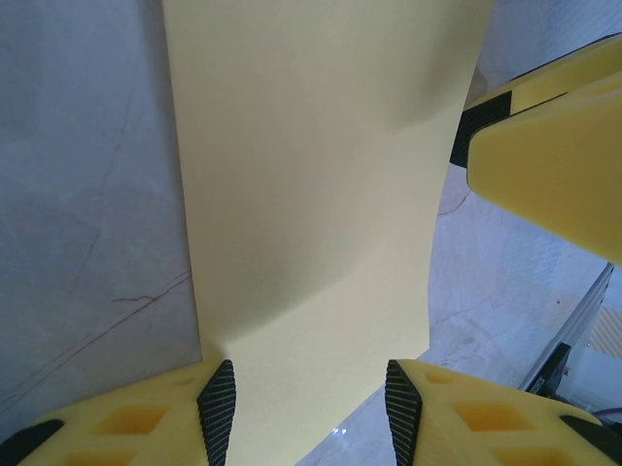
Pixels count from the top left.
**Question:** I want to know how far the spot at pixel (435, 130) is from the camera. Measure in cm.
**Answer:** 12.5 centimetres

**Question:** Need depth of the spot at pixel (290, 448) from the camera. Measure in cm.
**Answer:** 12.3 centimetres

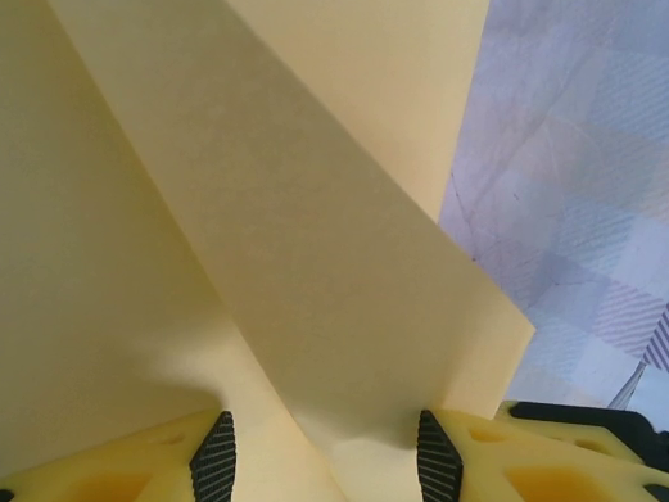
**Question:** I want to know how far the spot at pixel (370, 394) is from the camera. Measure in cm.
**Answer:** 9.9 centimetres

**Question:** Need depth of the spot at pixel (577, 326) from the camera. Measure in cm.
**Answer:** 27.5 centimetres

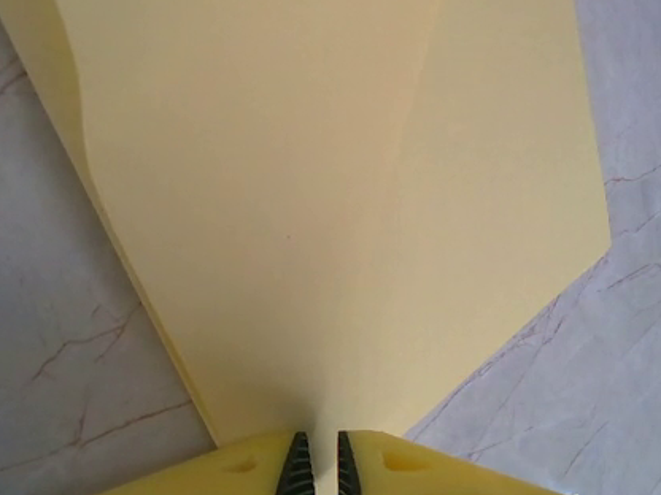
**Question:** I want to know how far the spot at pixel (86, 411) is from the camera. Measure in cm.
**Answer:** 7.4 centimetres

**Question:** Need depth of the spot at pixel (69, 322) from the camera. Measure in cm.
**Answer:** 7.0 centimetres

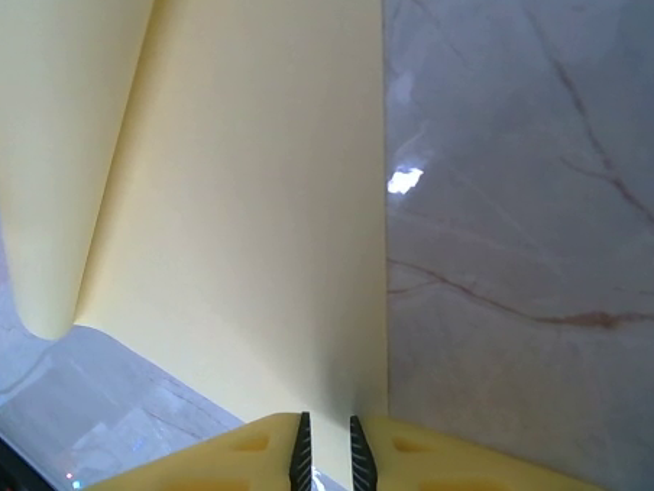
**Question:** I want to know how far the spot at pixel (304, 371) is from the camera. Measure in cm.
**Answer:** 9.5 centimetres

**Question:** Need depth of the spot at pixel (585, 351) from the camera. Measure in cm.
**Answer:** 5.9 centimetres

